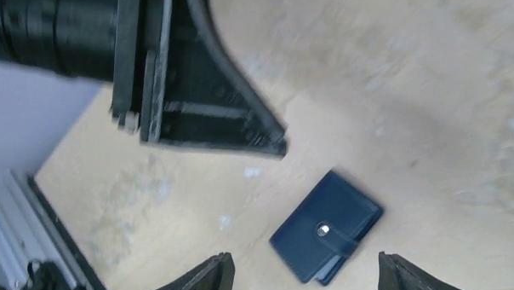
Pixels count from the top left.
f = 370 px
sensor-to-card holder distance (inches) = 15.1
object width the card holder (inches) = 4.3
